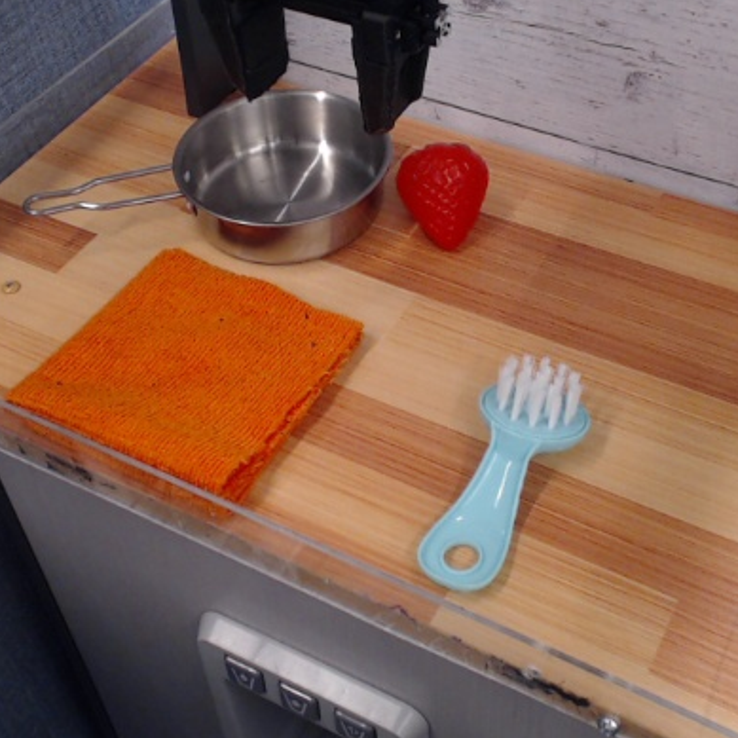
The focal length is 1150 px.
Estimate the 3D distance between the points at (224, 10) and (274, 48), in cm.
3.4
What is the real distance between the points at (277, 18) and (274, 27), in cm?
0.4
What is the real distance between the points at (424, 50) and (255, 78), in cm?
6.7
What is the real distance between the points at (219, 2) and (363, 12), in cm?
5.6
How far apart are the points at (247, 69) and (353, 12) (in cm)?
5.6
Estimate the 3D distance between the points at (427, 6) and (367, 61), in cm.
2.8
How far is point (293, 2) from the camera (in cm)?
38.7
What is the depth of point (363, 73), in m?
0.379
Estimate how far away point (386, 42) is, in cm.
36.5
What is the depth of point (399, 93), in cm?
40.0
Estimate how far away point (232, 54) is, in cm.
40.7
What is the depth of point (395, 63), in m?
0.371
